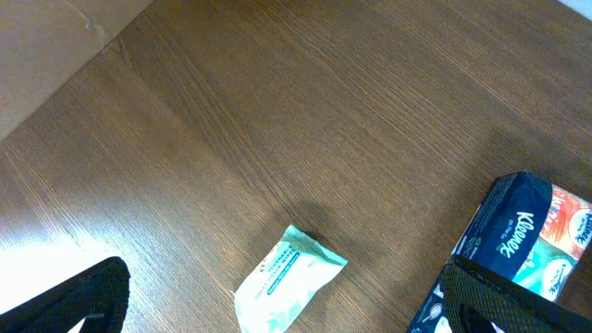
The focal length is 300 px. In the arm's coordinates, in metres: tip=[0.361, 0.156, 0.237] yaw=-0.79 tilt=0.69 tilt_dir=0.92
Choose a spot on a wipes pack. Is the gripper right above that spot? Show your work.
Wipes pack: at (297, 268)
Where the gripper would land: (318, 248)
Offset right in the image: about -0.020 m
Offset up in the image: about -0.018 m
Image right, in the arm's axes = (cos(yaw), sin(yaw)) = (cos(-0.79), sin(-0.79)) = (0.704, -0.710)
Image up, in the arm's axes = (-sin(yaw), cos(yaw)) = (0.710, 0.704)
Move = offset right * image right + offset up * image up = -0.020 * (0.704, -0.710) + (-0.018) * (0.710, 0.704) = (-0.027, 0.002) m
Target = tip + move = (0.361, 0.156) + (-0.027, 0.002) = (0.334, 0.158) m
Length of the move = sqrt((-0.027)^2 + 0.002^2) = 0.027 m
Lined up (within 0.02 m)? 0.027 >= 0.02, so no
